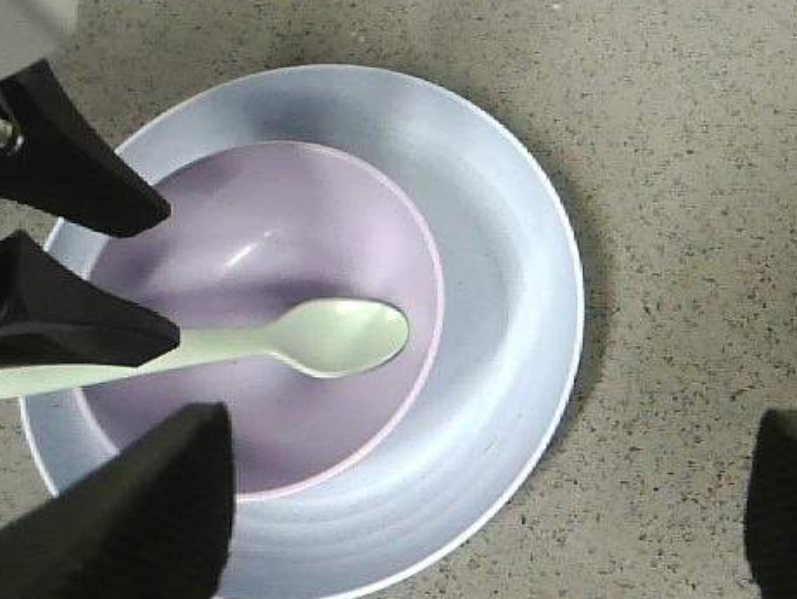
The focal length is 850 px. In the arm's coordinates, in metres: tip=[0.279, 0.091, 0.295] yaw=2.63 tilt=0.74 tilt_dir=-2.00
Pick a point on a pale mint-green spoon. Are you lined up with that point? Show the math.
Pale mint-green spoon: pixel (329, 338)
Going straight down, the gripper lands at: (524, 543)
Gap right in the image ≈ -0.078 m
Gap up in the image ≈ 0.076 m
Image right, in the arm's axes = (cos(yaw), sin(yaw)) = (cos(2.63), sin(2.63)) = (-0.872, 0.490)
Image up, in the arm's axes = (-sin(yaw), cos(yaw)) = (-0.490, -0.872)
Move = gap right × image right + gap up × image up = -0.078 × (-0.872, 0.490) + 0.076 × (-0.490, -0.872) = (0.031, -0.104) m
New position = tip + move = (0.279, 0.091) + (0.031, -0.104) = (0.310, -0.013) m
Distance to move = √(0.031² + (-0.104)²) = 0.109 m
Lined up (within 0.02 m)? 0.109 ≥ 0.02, so no
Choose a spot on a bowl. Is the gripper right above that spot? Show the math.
Bowl: pixel (279, 225)
Going straight down, the gripper lands at: (524, 543)
Gap right in the image ≈ -0.104 m
Gap up in the image ≈ 0.125 m
Image right, in the arm's axes = (cos(yaw), sin(yaw)) = (cos(2.63), sin(2.63)) = (-0.872, 0.490)
Image up, in the arm's axes = (-sin(yaw), cos(yaw)) = (-0.490, -0.872)
Move = gap right × image right + gap up × image up = -0.104 × (-0.872, 0.490) + 0.125 × (-0.490, -0.872) = (0.029, -0.160) m
New position = tip + move = (0.279, 0.091) + (0.029, -0.160) = (0.308, -0.069) m
Distance to move = √(0.029² + (-0.160)²) = 0.163 m
Lined up (within 0.02 m)? 0.163 ≥ 0.02, so no
